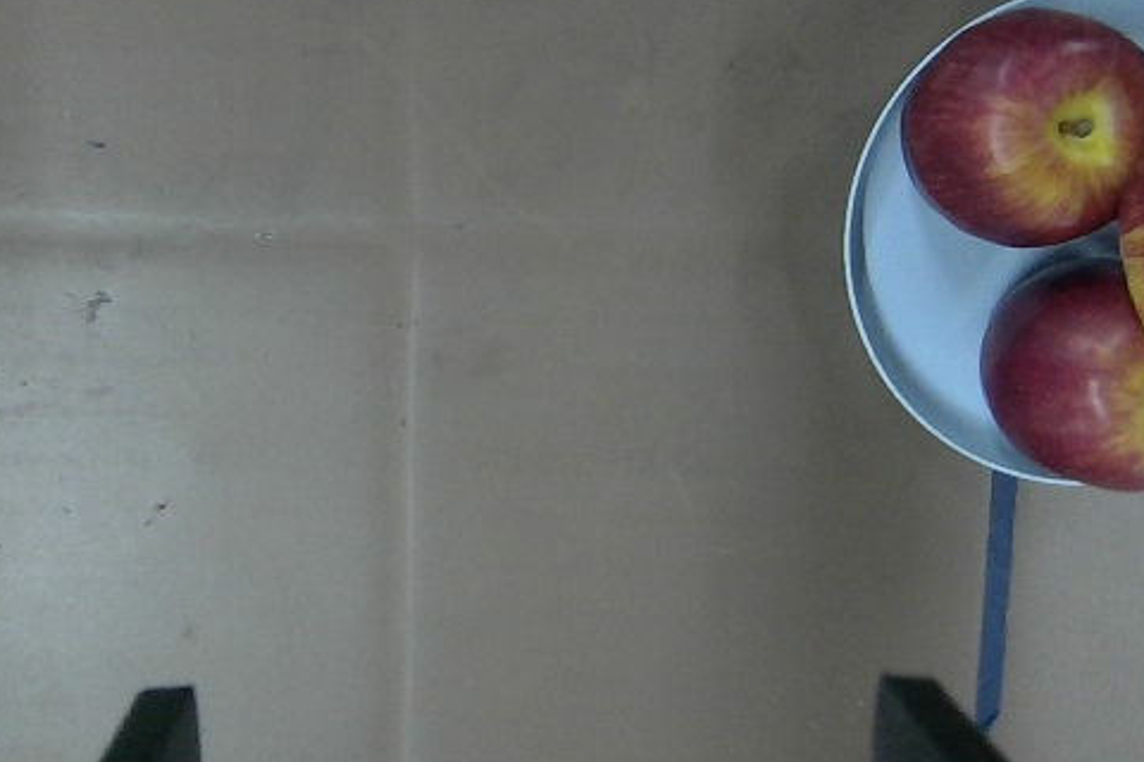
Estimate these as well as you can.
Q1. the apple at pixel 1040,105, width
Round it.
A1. Roughly 7 centimetres.

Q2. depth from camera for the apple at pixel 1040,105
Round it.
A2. Roughly 34 centimetres.

